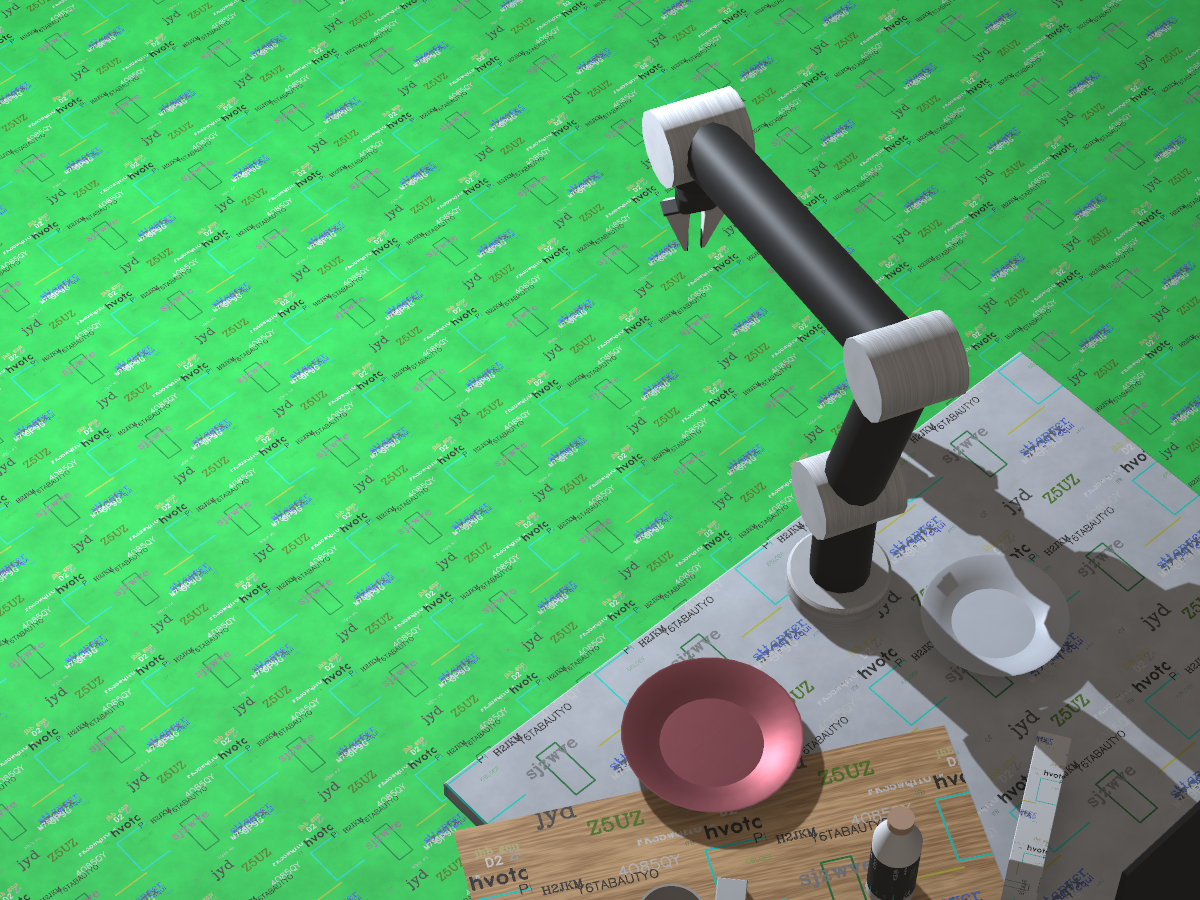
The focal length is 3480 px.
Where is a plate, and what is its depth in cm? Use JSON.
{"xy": [995, 615], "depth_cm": 419.8}
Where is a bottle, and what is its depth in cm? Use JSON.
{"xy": [894, 857], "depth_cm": 387.0}
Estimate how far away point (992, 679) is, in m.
4.147
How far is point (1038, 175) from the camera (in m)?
5.772
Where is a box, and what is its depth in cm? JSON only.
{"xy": [1036, 817], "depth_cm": 391.8}
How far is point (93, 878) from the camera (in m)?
4.938
